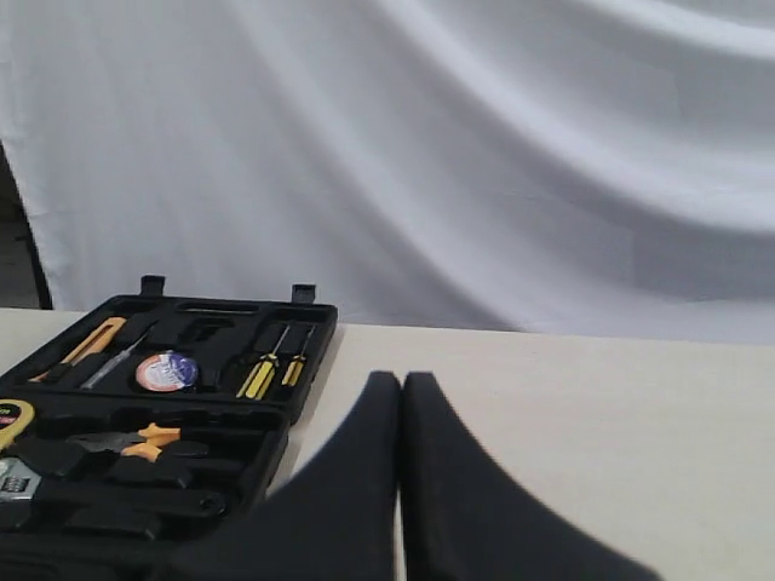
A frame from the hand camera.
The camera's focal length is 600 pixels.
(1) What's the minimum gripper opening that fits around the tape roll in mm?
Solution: 53 millimeters
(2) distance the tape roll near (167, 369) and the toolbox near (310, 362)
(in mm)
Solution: 131 millimeters
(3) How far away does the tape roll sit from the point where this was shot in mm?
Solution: 548 millimeters
